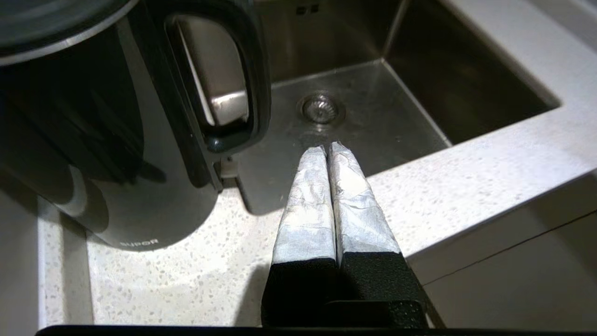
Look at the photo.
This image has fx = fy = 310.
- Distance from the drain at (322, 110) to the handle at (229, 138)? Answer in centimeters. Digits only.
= 48.3
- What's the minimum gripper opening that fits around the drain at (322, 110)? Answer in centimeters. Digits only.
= 9.7
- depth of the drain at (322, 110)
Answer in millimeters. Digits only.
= 722
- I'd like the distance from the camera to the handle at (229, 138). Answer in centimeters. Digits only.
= 26.8
